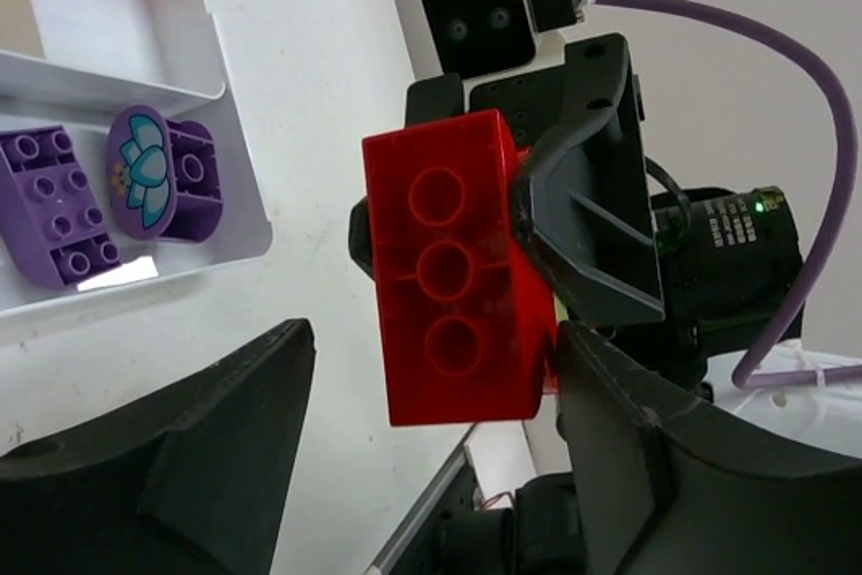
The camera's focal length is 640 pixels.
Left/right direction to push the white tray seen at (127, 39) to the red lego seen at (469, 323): right.
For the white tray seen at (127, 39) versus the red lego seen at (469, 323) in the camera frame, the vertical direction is up.
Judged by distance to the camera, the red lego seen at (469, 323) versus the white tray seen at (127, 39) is closer.
